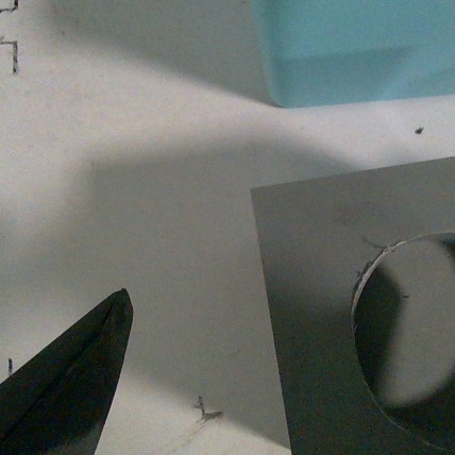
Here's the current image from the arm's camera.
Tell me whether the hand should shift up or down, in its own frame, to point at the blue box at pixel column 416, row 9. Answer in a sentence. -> In the gripper's own frame, pointing straight at the blue box at pixel column 416, row 9 requires the gripper to move up.
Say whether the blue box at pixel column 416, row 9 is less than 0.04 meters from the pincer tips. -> no
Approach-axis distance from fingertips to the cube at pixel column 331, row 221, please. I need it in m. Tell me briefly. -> 0.015 meters.
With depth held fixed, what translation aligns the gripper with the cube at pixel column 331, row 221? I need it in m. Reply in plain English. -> Needs 0.011 meters right and 0.011 meters up to point at the cube at pixel column 331, row 221.
